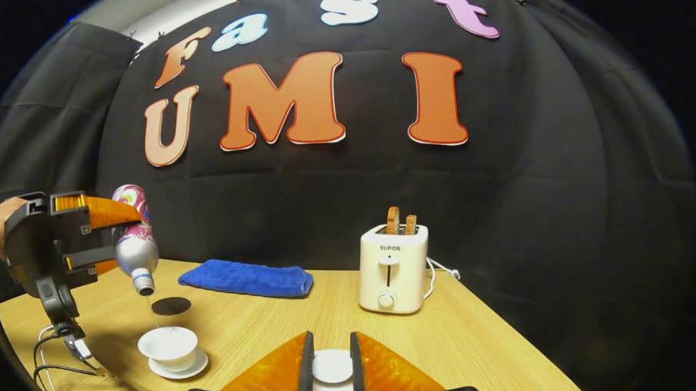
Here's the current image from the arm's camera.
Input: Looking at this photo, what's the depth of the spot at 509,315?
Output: The spot at 509,315 has a depth from the camera of 62.8 centimetres.
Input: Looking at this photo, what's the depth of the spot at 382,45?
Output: The spot at 382,45 has a depth from the camera of 65.9 centimetres.
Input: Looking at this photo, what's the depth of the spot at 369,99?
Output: The spot at 369,99 has a depth from the camera of 67.4 centimetres.
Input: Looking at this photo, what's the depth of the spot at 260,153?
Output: The spot at 260,153 has a depth from the camera of 73.6 centimetres.
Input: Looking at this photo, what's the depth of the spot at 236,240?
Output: The spot at 236,240 has a depth from the camera of 76.7 centimetres.
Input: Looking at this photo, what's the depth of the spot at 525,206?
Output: The spot at 525,206 has a depth from the camera of 61.1 centimetres.
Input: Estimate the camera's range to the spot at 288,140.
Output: In this image, the depth of the spot at 288,140 is roughly 72.2 centimetres.
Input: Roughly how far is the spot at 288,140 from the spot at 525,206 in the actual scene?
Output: Straight-line distance, the spot at 288,140 to the spot at 525,206: 75.3 centimetres.
